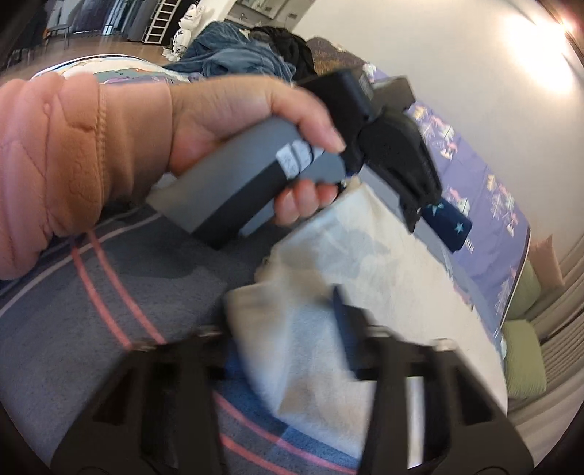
**Question:** How far back from the lens is the point at (186, 138)? Answer in a sentence.
**Answer:** The depth is 9.6 cm.

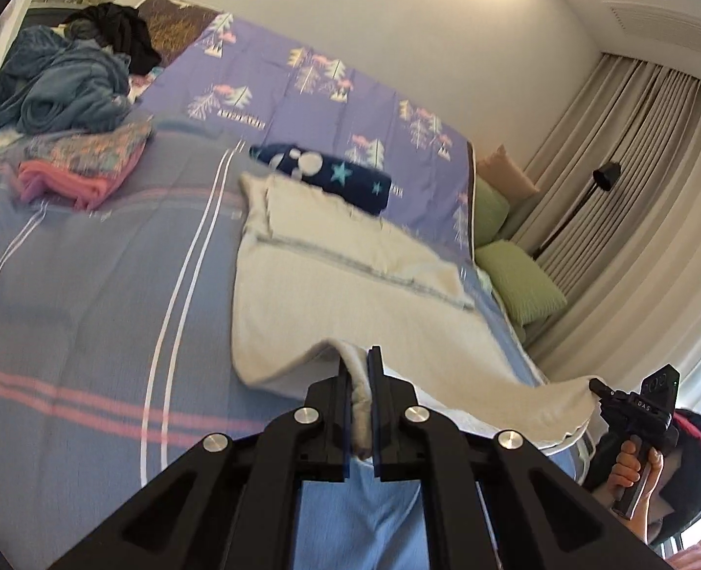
**Question:** How far back from the lens is the point at (511, 41)? Answer in a sentence.
**Answer:** The depth is 115.4 cm.

